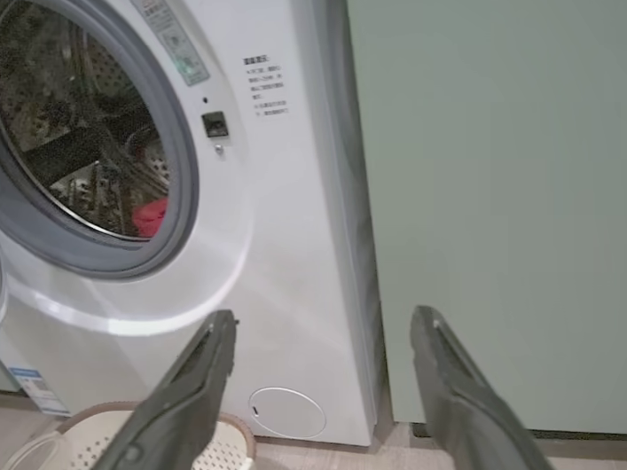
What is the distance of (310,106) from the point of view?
365 mm

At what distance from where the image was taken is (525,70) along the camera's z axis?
32.2 cm

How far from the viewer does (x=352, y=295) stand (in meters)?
0.47

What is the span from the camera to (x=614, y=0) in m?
0.29

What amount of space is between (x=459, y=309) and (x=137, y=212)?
0.49 m

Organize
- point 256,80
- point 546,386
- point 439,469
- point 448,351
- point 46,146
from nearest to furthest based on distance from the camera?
1. point 448,351
2. point 256,80
3. point 546,386
4. point 439,469
5. point 46,146

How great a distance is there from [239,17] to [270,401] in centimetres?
46.7

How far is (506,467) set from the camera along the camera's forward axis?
63 millimetres

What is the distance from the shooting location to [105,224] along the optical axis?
64.3cm

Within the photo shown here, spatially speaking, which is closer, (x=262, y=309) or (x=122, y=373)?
(x=262, y=309)

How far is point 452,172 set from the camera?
37.2 cm

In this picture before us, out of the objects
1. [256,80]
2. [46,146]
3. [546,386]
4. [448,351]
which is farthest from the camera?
[46,146]

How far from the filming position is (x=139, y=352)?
1.942 feet

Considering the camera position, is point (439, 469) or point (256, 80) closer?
point (256, 80)

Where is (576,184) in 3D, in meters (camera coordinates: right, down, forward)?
(0.219, -0.042, 0.356)

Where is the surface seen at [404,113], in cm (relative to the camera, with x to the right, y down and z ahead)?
(7.5, -9.9, 35.6)

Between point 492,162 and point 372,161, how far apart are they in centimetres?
10.1

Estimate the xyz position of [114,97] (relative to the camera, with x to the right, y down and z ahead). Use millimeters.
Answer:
(-357, -247, 782)

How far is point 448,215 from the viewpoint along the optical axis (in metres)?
0.39

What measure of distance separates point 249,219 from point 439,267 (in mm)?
198

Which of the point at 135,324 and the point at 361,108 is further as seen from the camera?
the point at 135,324

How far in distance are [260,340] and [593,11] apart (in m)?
0.45

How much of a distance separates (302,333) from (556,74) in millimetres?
356
